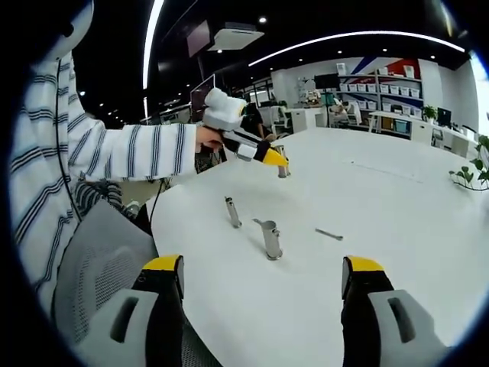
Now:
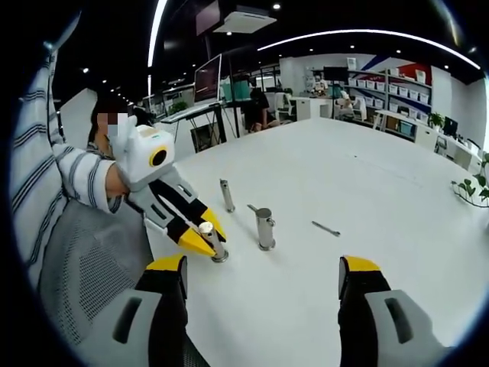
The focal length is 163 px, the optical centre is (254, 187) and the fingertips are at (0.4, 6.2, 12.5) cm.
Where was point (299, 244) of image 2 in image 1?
[304, 251]
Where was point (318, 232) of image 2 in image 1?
[322, 239]
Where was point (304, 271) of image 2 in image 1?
[310, 276]
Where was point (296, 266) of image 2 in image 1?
[302, 272]
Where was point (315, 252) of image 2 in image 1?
[320, 257]
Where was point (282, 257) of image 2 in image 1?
[289, 264]
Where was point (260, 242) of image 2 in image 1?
[267, 253]
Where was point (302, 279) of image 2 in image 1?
[309, 283]
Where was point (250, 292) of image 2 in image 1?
[260, 299]
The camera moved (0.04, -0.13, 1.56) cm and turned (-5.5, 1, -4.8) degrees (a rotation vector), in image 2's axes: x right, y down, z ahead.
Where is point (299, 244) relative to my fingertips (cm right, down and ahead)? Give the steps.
In image 1: (304, 251)
Lens distortion: small
With the camera's turn undone = (304, 251) rotated by (5.5, -1, 4.8) degrees = (295, 237)
Parallax in y = 237 - 244 = -7 px, too small to triangulate
Depth: about 22.3 cm
Right of the camera: about 6.6 cm
Down from the camera: about 8.3 cm
From the fingertips = (right, down, depth) - fingertips = (6.6, 8.3, 22.3) - (0.4, 6.2, 12.5) = (6.2, 2.1, 9.8) cm
Between the fingers? no
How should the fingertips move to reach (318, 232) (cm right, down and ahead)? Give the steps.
In image 1: (322, 239)
Lens distortion: small
With the camera's turn undone = (322, 239) rotated by (5.5, -1, 4.8) degrees = (313, 227)
Parallax in x = 313 - 318 = -5 px, too small to triangulate
Depth: about 23.4 cm
Right of the camera: about 10.1 cm
Down from the camera: about 7.1 cm
From the fingertips = (right, down, depth) - fingertips = (10.1, 7.1, 23.4) - (0.4, 6.2, 12.5) = (9.7, 0.9, 10.9) cm
Between the fingers? no
